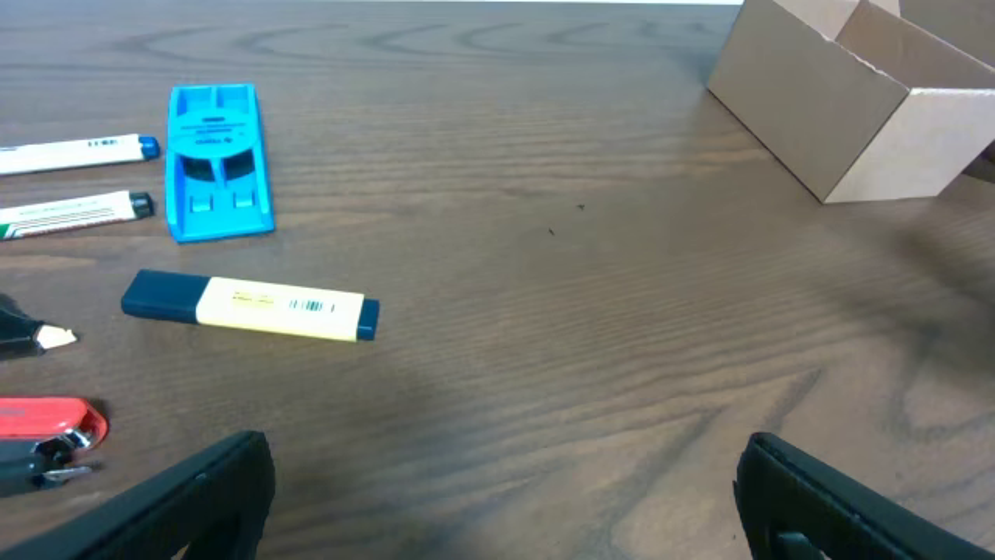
wrist-cam gripper alignment to the white marker at pixel (28, 157) (millimetres; use signs: + is left and up):
[+274, +9]
left or right from the gripper to the highlighter at pixel (167, 296):
left
the white marker at pixel (28, 157) distance from lens (millimetres):
289
